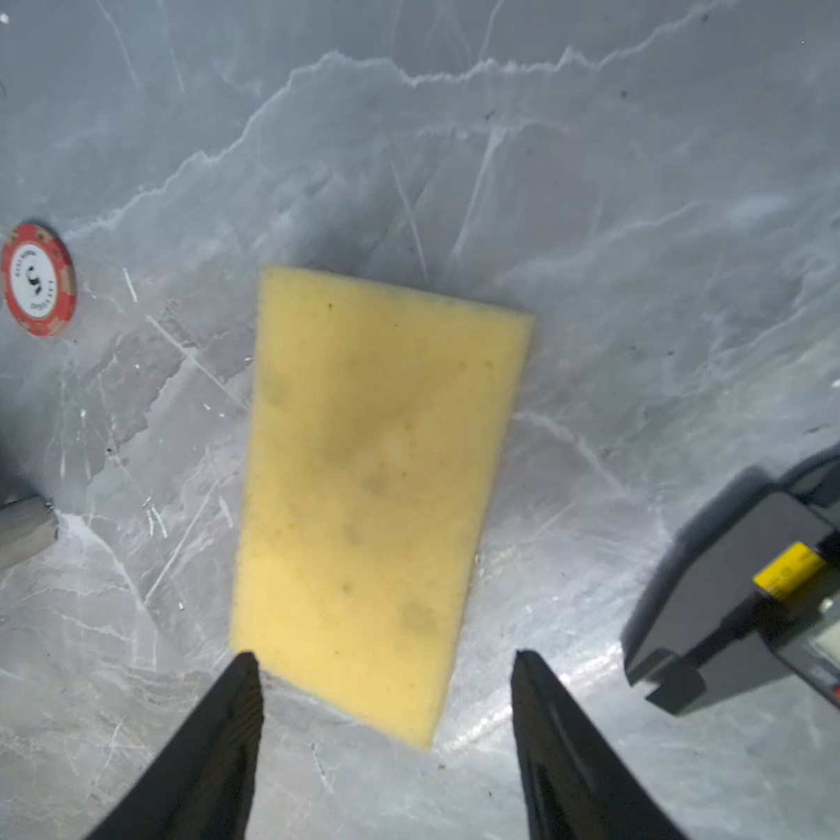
(1) If a robot asked for the leftmost of the red poker chip at (36, 281) and the pale tan sponge at (369, 494) picked the red poker chip at (36, 281), did it make a mistake?
Solution: no
(2) If this photo were rotated 90 degrees clockwise, would the pale tan sponge at (369, 494) be below or above the red poker chip at (36, 281)?
Solution: below
